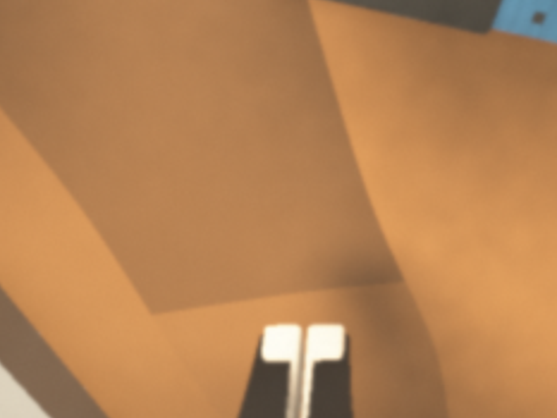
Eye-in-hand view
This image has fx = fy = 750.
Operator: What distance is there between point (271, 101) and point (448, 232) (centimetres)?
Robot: 4.4 centimetres
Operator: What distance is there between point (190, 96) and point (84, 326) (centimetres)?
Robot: 7.1 centimetres
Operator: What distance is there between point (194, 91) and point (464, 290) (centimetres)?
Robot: 7.0 centimetres
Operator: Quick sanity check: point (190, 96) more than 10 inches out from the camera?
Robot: no
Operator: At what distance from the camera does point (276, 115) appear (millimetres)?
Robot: 127 millimetres
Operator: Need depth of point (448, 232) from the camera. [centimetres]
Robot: 14.3 centimetres
